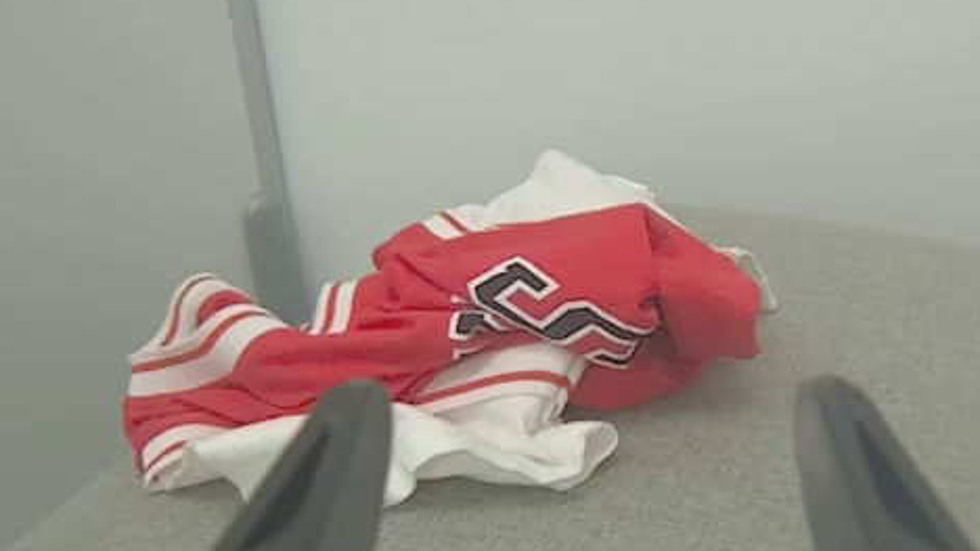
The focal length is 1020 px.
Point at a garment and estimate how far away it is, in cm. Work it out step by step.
Location: (545, 300)
Edges: (140, 465), (741, 255)
Span in pixels = sqrt((741 - 140)^2 + (465 - 255)^2) = 637 px
True span ≈ 22.1 cm
Depth = focal length * true span / span in pixels = 1020 * 22.1 / 637 = 35.4 cm
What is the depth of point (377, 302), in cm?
36.0
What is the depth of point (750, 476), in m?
0.330
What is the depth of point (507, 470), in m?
0.316
